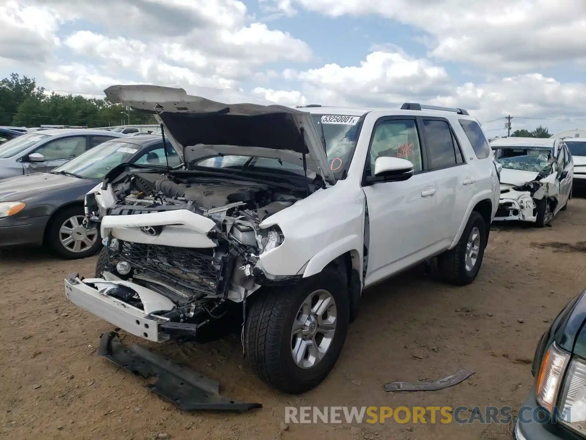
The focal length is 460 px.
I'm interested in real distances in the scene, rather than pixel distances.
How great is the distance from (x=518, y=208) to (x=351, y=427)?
718 centimetres

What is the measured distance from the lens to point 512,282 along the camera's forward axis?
5.73 meters

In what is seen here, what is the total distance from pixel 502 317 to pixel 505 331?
35 cm

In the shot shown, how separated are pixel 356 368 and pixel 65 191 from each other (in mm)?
4273

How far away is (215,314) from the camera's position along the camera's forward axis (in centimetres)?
295

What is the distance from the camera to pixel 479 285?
5.57 meters

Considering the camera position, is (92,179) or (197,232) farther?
(92,179)

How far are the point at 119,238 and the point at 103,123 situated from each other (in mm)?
74310

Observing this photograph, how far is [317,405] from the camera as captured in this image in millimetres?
3076

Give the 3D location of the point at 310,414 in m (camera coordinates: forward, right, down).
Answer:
(2.99, 0.11, 1.25)

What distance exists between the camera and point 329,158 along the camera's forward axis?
360 centimetres

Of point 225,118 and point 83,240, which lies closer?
point 225,118

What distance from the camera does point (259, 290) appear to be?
2936 mm

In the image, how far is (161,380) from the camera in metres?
3.16

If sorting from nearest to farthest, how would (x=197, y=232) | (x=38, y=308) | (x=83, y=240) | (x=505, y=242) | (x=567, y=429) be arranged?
(x=567, y=429) → (x=197, y=232) → (x=38, y=308) → (x=83, y=240) → (x=505, y=242)

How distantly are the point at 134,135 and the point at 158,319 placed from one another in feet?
17.7

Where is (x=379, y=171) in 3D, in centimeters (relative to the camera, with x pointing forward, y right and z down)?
(332, 62, -35)

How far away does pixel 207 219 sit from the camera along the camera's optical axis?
108 inches

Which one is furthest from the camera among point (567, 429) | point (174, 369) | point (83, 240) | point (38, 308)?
point (83, 240)

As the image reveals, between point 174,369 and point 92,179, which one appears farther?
point 92,179

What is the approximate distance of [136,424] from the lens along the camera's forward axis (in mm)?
2809

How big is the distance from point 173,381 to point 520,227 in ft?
26.4

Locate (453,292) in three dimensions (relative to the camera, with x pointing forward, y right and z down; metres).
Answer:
(5.29, 1.83, 0.82)
